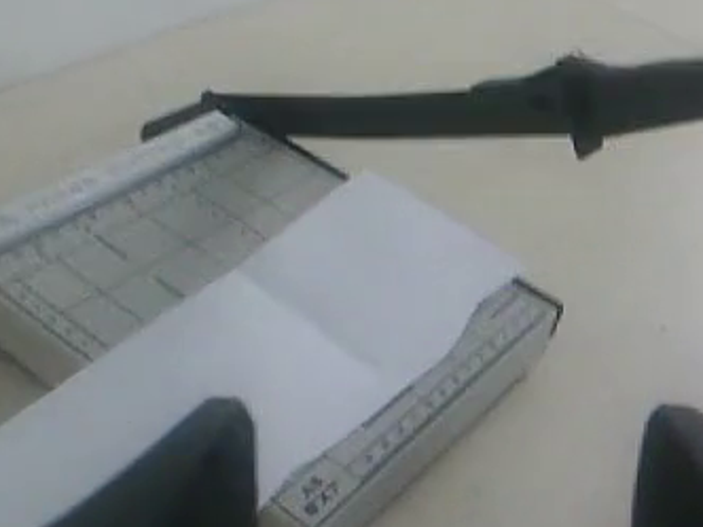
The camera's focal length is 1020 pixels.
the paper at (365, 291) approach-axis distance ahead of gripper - 33.8cm.
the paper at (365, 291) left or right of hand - Left.
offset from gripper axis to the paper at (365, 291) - 3.5cm left, 12.0cm down.
